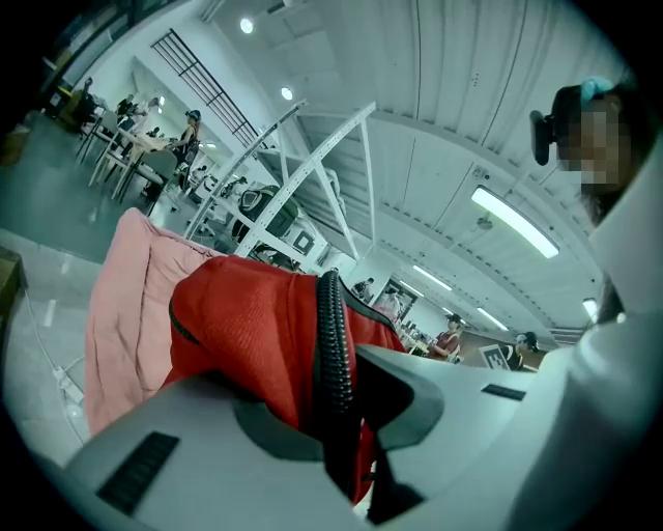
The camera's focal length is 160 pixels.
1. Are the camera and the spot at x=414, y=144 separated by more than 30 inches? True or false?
True.
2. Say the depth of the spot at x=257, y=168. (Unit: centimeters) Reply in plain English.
Relative to the camera, the spot at x=257, y=168 sits at a depth of 472.5 centimeters.
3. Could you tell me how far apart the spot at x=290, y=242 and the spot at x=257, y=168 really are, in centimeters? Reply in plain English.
distance from the spot at x=290, y=242 to the spot at x=257, y=168 is roughly 541.1 centimeters
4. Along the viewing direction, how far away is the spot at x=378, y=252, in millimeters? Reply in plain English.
The distance between the lens and the spot at x=378, y=252 is 4256 millimeters.
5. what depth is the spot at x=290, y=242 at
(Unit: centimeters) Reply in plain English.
The depth of the spot at x=290, y=242 is 112.1 centimeters.
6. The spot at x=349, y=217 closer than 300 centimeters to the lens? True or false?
True.
